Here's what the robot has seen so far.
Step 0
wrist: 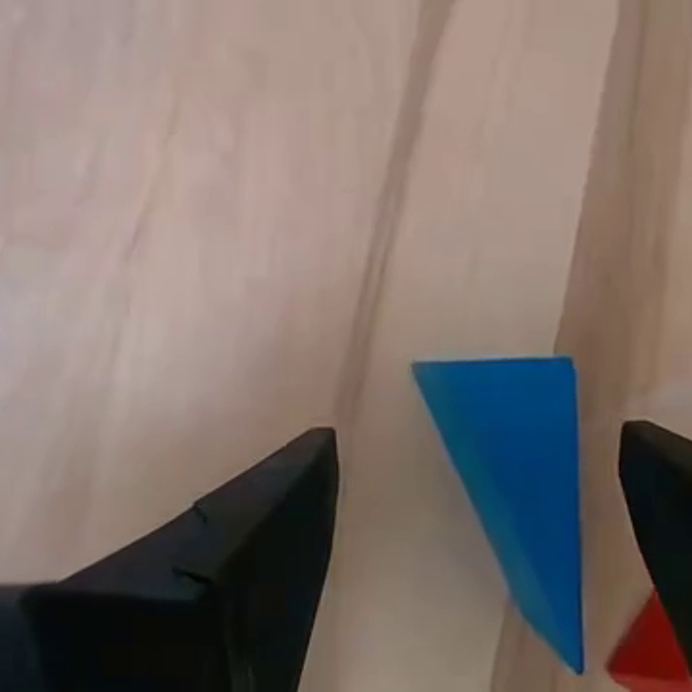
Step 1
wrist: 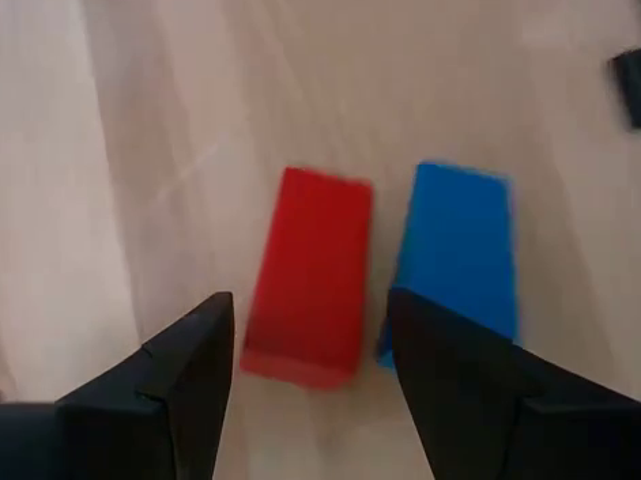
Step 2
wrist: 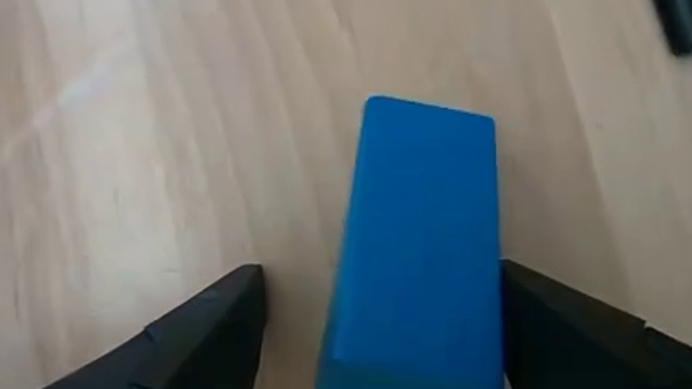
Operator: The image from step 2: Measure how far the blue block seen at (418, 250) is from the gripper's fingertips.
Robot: 22 mm
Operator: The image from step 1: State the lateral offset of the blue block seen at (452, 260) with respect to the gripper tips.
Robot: 41 mm to the right
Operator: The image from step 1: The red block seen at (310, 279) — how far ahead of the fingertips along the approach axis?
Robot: 13 mm
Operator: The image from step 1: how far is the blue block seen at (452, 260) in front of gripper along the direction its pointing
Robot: 15 mm
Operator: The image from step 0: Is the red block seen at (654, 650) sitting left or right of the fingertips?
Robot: right
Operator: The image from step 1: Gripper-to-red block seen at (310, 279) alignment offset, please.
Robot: 2 mm to the right, then 4 mm up
